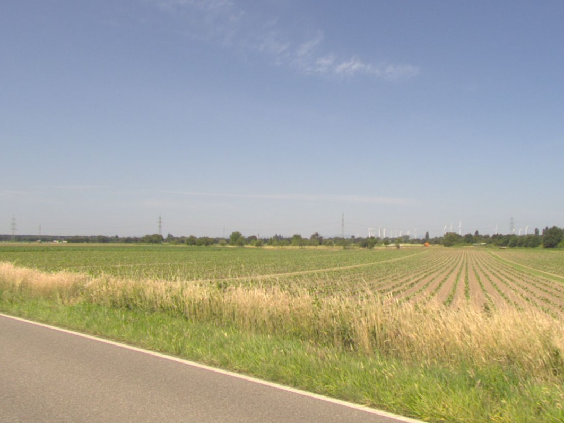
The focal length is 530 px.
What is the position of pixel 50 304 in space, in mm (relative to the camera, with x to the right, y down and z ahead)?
(-5173, 2030, 12152)

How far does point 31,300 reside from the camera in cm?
1307

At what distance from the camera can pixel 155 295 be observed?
10906mm

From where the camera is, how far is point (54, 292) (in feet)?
45.1

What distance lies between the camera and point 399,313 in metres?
14.4

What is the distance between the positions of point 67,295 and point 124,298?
11.7ft

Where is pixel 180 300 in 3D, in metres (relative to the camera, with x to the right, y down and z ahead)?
(-2.03, 1.74, 10.78)

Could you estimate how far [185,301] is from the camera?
10.7 metres

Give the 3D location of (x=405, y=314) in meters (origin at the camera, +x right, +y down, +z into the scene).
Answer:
(3.37, 2.73, 14.25)

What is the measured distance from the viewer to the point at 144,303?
11.3m

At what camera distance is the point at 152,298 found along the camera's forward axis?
1090cm

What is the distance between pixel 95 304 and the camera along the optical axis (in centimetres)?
1222

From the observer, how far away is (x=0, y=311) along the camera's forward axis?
1158 centimetres
